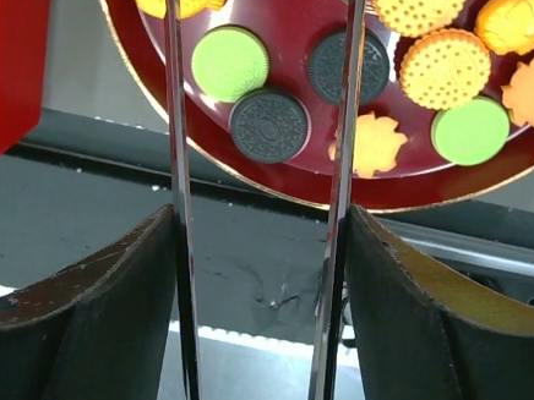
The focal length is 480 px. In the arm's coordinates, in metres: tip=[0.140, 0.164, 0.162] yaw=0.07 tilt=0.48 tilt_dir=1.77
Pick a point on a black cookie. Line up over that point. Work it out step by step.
Black cookie: at (268, 120)
Where the gripper would land: (278, 93)
Gap right in the picture ~ -0.006 m
Gap up in the picture ~ -0.017 m
Picture right, in the arm's axes = (cos(yaw), sin(yaw)) = (cos(0.07), sin(0.07)) = (0.998, 0.070)
Picture up, in the arm's axes = (-sin(yaw), cos(yaw)) = (-0.070, 0.998)
Move = gap right * picture right + gap up * picture up = -0.006 * (0.998, 0.070) + (-0.017) * (-0.070, 0.998) = (-0.005, -0.017) m
New position = tip + move = (0.140, 0.164) + (-0.005, -0.017) = (0.135, 0.147) m
Length of the move = sqrt((-0.005)**2 + (-0.017)**2) = 0.018 m
Lined up before moving (within 0.02 m)? 0.018 < 0.02, so yes
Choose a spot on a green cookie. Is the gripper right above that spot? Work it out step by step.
Green cookie: at (230, 65)
Where the gripper would land: (278, 93)
Gap right in the picture ~ -0.028 m
Gap up in the picture ~ 0.013 m
Picture right, in the arm's axes = (cos(yaw), sin(yaw)) = (cos(0.07), sin(0.07)) = (0.998, 0.070)
Picture up, in the arm's axes = (-sin(yaw), cos(yaw)) = (-0.070, 0.998)
Move = gap right * picture right + gap up * picture up = -0.028 * (0.998, 0.070) + 0.013 * (-0.070, 0.998) = (-0.029, 0.011) m
New position = tip + move = (0.140, 0.164) + (-0.029, 0.011) = (0.111, 0.175) m
Length of the move = sqrt((-0.029)**2 + 0.011**2) = 0.031 m
Lined up (within 0.02 m)? 0.031 >= 0.02, so no
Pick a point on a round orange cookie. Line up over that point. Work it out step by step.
Round orange cookie: at (446, 67)
Where the gripper would land: (278, 93)
Gap right in the picture ~ 0.089 m
Gap up in the picture ~ 0.018 m
Picture right, in the arm's axes = (cos(yaw), sin(yaw)) = (cos(0.07), sin(0.07)) = (0.998, 0.070)
Picture up, in the arm's axes = (-sin(yaw), cos(yaw)) = (-0.070, 0.998)
Move = gap right * picture right + gap up * picture up = 0.089 * (0.998, 0.070) + 0.018 * (-0.070, 0.998) = (0.088, 0.024) m
New position = tip + move = (0.140, 0.164) + (0.088, 0.024) = (0.228, 0.188) m
Length of the move = sqrt(0.088**2 + 0.024**2) = 0.091 m
Lined up before moving (within 0.02 m)? 0.091 >= 0.02, so no
